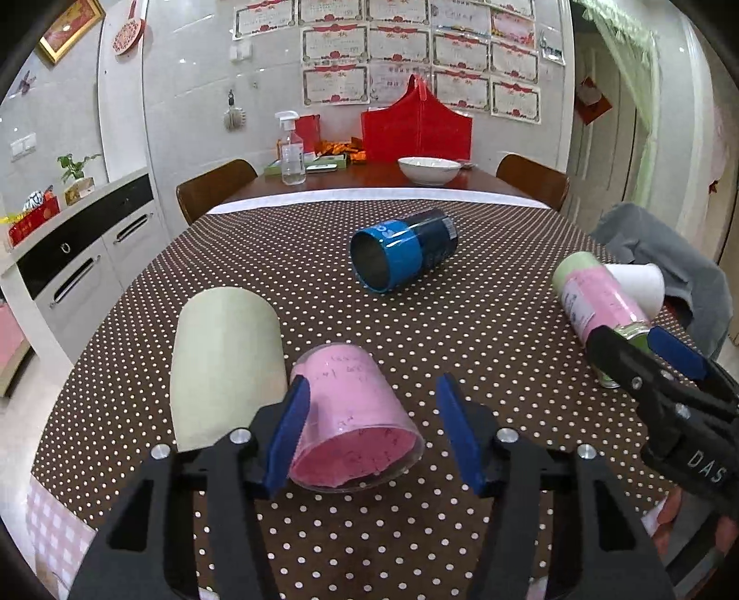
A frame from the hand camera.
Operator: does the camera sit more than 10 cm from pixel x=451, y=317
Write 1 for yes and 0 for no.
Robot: 1
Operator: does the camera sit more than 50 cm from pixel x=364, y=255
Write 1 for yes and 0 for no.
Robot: 0
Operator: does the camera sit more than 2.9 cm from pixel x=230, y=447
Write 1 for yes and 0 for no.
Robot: 1
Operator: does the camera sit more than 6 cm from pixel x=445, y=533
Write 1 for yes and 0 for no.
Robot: 1
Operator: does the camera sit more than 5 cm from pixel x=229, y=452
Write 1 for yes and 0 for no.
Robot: 1
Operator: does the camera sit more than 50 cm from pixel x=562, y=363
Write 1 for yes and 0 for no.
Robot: 0
